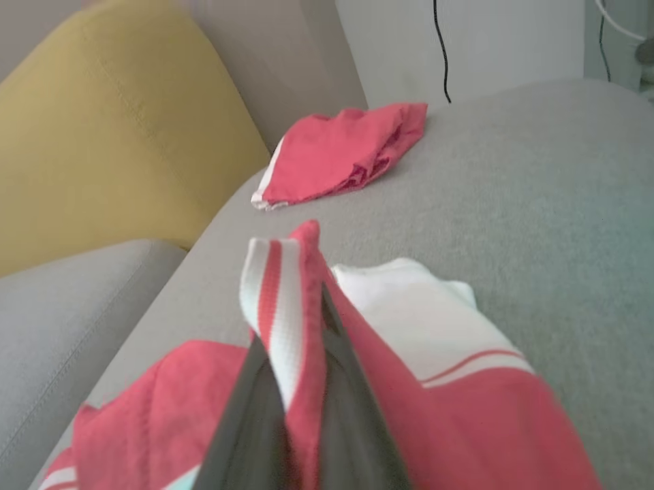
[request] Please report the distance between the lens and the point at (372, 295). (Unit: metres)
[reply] Looks like 0.191 m.
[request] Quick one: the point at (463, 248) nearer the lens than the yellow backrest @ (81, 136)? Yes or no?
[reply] yes
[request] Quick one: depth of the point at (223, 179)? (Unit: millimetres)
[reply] 624 mm or so.
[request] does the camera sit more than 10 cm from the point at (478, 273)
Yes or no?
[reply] yes
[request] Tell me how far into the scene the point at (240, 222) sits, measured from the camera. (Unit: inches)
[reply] About 15.1 in.
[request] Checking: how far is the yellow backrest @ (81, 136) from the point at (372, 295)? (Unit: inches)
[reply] The distance is about 22.8 in.
